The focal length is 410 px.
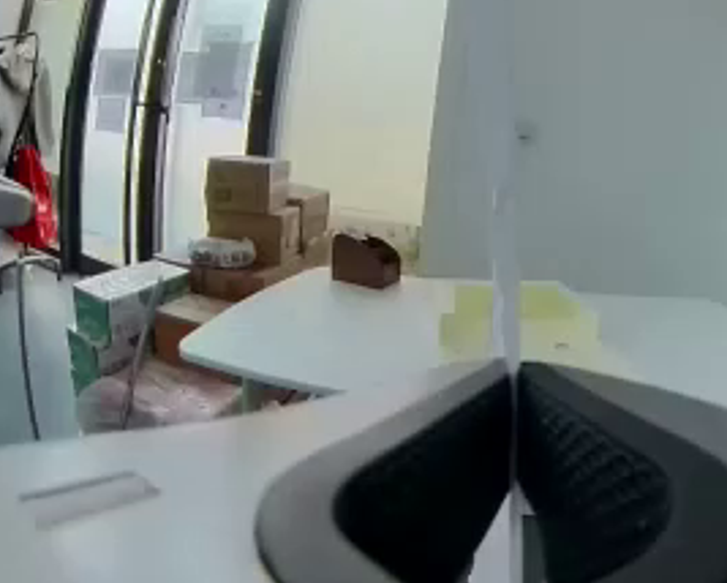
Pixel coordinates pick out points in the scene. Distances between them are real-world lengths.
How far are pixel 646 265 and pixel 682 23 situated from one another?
1.053 m

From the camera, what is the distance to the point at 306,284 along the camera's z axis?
1105mm

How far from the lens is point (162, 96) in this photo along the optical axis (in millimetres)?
2310

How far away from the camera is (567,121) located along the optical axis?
134.8 centimetres

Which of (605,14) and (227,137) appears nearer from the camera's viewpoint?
(605,14)

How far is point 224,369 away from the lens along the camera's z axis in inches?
28.15

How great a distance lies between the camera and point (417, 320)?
2.958 feet

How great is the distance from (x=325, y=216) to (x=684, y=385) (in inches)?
63.41

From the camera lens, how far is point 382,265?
105.8 cm

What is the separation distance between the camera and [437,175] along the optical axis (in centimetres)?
159.6

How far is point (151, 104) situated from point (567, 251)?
2.450m

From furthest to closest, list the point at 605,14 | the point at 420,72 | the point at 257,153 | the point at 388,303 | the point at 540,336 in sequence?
1. the point at 257,153
2. the point at 420,72
3. the point at 605,14
4. the point at 388,303
5. the point at 540,336

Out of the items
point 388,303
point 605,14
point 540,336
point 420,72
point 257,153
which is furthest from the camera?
point 257,153

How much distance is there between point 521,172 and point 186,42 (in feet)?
6.904

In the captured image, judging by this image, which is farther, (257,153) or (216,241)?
(257,153)

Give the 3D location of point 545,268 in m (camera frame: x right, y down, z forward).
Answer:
(0.718, -0.068, 1.558)

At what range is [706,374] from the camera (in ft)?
1.904

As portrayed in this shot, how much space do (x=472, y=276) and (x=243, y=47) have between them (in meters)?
1.740

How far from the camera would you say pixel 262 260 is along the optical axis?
4.954 feet

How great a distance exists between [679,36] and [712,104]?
326mm

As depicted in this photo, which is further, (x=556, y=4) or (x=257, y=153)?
(x=257, y=153)

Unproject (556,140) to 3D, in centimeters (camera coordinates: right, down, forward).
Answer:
(72.8, -56.9, 138.7)

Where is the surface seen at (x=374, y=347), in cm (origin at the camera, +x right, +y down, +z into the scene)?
(1.8, 10.0, 78.1)
